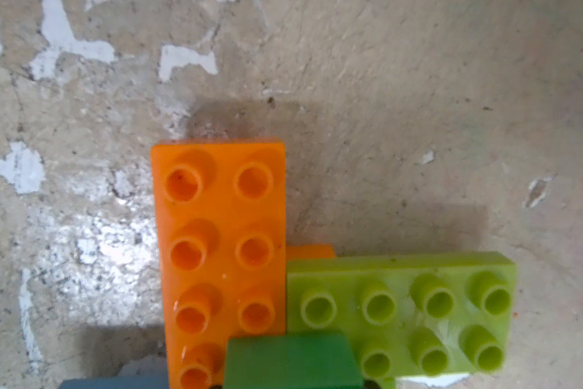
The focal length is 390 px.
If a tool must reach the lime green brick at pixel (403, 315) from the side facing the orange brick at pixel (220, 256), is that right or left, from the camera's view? left
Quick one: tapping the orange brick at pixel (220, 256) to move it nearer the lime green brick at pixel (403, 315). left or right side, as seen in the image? left
